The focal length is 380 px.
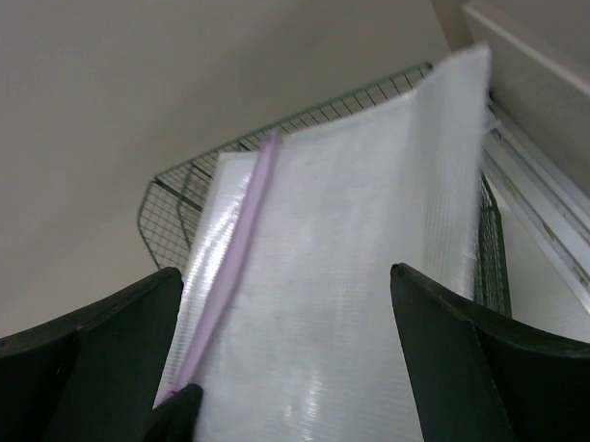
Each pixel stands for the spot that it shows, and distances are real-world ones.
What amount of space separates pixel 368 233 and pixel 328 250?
0.04m

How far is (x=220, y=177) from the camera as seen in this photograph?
16.05 inches

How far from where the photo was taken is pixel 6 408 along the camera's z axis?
2.40 inches

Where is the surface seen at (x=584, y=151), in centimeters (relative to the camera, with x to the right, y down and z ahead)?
(29.8, -7.1, 38.5)

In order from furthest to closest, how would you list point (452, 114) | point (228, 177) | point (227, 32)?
1. point (227, 32)
2. point (228, 177)
3. point (452, 114)

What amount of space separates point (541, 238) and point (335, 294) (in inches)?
11.97

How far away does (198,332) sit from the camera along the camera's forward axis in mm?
325

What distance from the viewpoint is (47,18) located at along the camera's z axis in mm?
447

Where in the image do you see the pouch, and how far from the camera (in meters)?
(344, 278), 0.269 meters

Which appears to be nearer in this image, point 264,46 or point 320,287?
point 320,287

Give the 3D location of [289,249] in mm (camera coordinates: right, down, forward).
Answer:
(-4, 24, 320)

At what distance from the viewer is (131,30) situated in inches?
18.47

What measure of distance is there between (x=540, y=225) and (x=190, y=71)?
48.4cm

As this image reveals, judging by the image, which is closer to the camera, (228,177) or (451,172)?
(451,172)

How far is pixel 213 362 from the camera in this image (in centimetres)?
30.7

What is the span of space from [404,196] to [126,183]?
51.9 cm

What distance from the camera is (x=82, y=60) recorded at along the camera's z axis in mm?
485

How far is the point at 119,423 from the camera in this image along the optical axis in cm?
9.7
